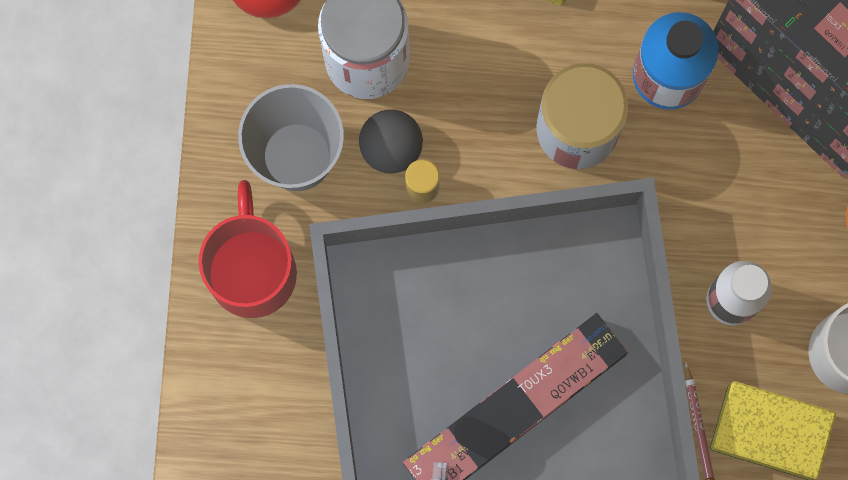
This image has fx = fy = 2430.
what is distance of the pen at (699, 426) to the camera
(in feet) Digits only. 7.0
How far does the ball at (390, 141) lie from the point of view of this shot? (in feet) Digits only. 7.0
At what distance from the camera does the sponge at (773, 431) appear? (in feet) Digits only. 6.9
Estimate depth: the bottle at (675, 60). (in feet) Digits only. 6.8
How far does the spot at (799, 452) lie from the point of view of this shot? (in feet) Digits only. 6.9
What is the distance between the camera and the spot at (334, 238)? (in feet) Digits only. 7.0
